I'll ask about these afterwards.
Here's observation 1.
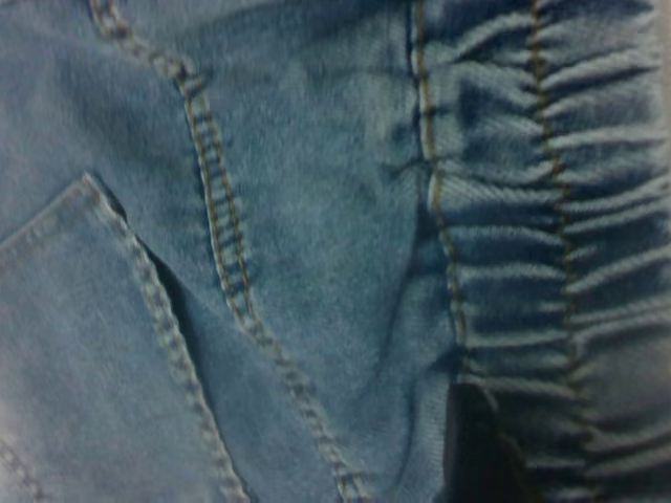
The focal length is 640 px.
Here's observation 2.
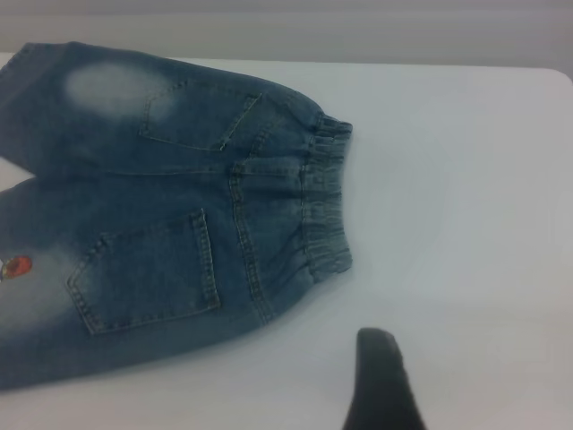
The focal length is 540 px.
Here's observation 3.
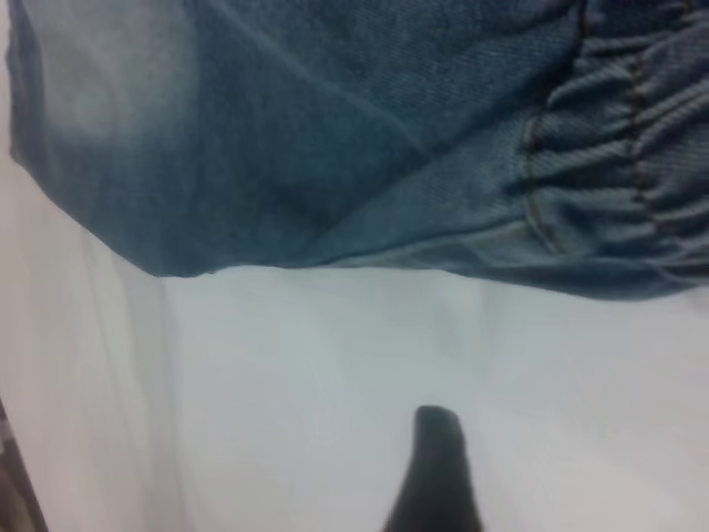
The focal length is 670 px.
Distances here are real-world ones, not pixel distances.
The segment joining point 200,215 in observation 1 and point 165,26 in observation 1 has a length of 4.7 centimetres.
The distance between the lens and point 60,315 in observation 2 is 48.3 centimetres.
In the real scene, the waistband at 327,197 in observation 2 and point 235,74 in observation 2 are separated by 25.9 centimetres, point to point.
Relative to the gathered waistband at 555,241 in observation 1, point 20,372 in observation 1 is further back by 12.8 centimetres.
